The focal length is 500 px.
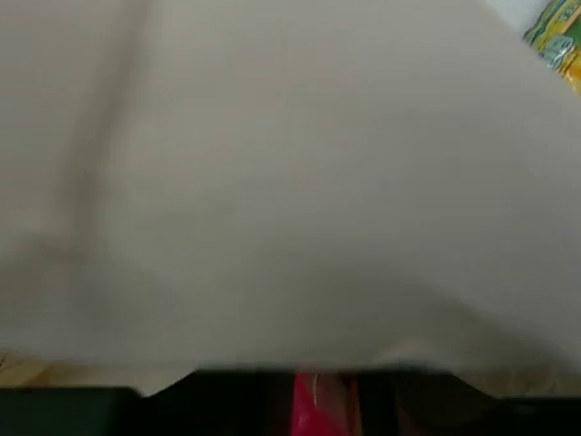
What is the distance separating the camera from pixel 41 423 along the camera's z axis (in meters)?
0.034

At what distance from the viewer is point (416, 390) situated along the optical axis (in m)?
0.078

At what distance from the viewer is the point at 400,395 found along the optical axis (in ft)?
0.266

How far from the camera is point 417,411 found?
0.069m

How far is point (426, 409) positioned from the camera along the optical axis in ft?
0.220

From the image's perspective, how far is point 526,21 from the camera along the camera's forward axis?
26.3 centimetres
